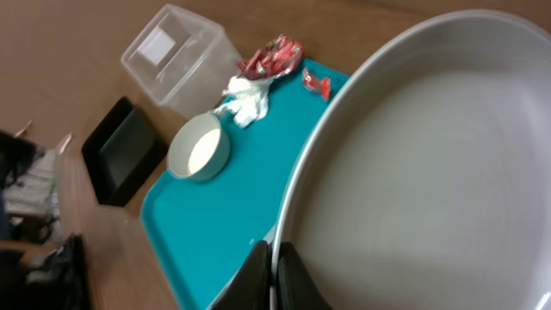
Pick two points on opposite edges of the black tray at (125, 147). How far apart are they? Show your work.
Actual size ≈ 19.0 cm
Edges: (93, 187), (147, 122)
Size in pixels = √((147 - 93)² + (187 - 122)²) = 85 px
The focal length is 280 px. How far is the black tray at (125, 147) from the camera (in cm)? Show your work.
Distance = focal length × actual size / size in pixels = 280 × 19.0 / 85 = 62.6 cm
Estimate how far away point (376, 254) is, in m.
0.11
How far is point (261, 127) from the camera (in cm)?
47.9
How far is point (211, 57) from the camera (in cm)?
50.1
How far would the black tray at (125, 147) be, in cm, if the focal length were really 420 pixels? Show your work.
Distance = focal length × actual size / size in pixels = 420 × 19.0 / 85 = 93.9 cm
